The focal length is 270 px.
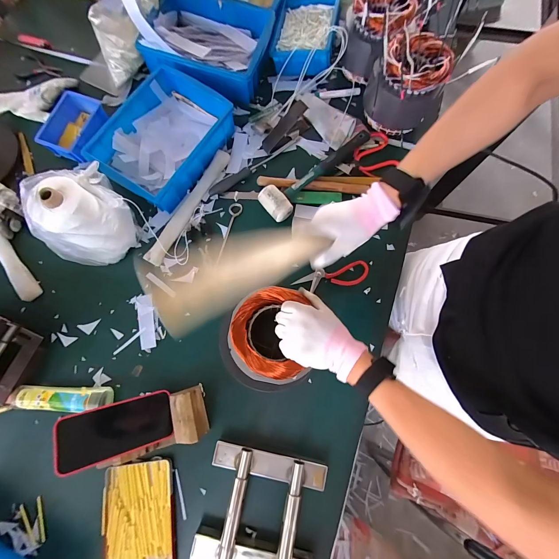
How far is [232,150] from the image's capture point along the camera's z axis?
637mm

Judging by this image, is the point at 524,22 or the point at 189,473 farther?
the point at 524,22

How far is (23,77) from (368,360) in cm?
101.6

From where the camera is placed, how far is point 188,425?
17.88 inches

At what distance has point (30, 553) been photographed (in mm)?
459

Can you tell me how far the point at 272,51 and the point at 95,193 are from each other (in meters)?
0.504

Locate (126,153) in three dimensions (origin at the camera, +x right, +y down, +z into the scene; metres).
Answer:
(-0.329, -0.271, 0.586)

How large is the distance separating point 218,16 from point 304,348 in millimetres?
783

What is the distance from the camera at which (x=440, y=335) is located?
1.263 feet

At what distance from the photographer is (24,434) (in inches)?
20.31

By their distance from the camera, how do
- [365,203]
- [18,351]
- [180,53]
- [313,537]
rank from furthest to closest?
[180,53], [18,351], [313,537], [365,203]

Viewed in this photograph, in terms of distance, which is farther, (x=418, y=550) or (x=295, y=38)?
(x=418, y=550)

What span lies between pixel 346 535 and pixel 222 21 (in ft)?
4.747

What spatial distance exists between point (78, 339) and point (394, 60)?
827mm

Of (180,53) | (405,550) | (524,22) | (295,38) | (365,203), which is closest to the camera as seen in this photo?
(365,203)

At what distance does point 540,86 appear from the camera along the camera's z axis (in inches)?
11.12

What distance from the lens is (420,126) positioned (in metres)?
0.598

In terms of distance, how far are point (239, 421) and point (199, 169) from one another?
53.4cm

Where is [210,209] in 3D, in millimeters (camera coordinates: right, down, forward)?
(-154, -156, 609)

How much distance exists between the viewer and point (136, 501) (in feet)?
1.569

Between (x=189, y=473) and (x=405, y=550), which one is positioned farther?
(x=405, y=550)

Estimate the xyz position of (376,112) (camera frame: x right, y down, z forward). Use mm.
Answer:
(206, -354, 576)

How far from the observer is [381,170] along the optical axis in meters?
0.616
